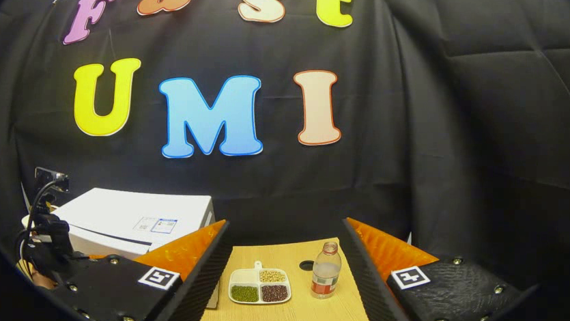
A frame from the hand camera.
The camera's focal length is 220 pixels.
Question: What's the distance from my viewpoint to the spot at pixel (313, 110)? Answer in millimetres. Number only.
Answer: 775

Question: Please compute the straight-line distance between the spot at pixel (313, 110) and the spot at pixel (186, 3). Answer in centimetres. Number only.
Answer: 70.3

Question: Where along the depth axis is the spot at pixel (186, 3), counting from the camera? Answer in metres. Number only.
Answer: 0.562

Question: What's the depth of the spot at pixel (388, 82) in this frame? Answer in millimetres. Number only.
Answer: 756

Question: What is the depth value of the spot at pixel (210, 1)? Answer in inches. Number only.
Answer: 23.3

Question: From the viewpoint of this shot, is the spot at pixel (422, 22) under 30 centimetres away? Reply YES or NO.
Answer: NO

